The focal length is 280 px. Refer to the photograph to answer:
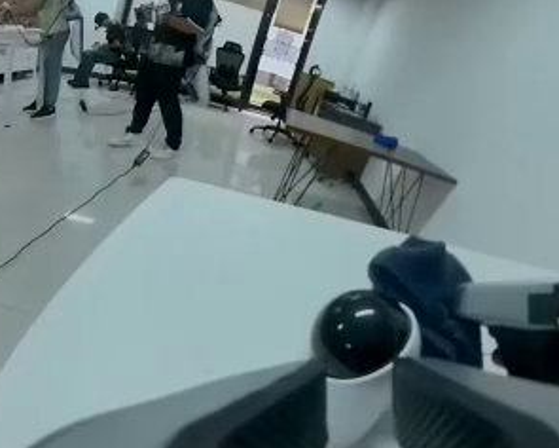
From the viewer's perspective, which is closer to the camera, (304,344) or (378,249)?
(304,344)

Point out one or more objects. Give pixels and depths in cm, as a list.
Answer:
- glossy black dome (364, 333): 14.3 cm

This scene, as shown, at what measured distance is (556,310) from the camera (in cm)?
11.5

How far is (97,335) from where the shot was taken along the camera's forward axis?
0.22 metres

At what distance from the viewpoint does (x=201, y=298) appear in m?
0.28

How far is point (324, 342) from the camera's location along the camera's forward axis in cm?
15.2

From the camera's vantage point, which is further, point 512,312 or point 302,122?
point 302,122

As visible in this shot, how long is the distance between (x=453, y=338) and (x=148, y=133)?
3311mm

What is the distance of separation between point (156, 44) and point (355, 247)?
7.544 feet

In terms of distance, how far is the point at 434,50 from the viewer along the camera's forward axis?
6.073ft

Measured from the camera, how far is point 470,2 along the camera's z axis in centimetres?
143.8

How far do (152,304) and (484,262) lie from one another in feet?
1.94

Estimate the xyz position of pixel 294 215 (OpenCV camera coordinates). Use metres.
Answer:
(0.025, -0.015, 0.488)

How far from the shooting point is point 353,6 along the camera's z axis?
388.4cm

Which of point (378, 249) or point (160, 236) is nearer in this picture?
point (160, 236)

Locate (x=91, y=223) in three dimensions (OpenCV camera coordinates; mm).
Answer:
(-1082, -2, 1576)

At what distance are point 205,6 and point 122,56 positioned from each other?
3.12 metres

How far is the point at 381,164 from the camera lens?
98.92 inches
